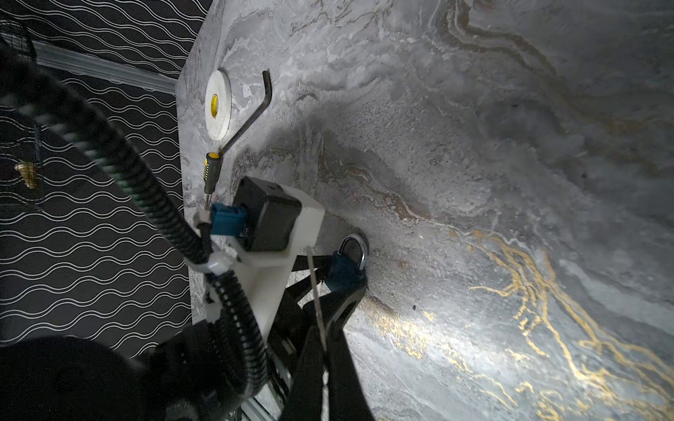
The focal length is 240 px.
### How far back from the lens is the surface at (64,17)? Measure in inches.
20.7 inches.

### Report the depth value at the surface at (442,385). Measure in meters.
0.173 meters.

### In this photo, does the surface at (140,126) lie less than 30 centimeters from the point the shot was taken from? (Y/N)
N.

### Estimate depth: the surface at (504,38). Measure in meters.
0.138 meters.

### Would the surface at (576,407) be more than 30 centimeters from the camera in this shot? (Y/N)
N.

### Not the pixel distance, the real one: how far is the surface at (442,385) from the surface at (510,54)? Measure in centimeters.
21.0 centimeters.

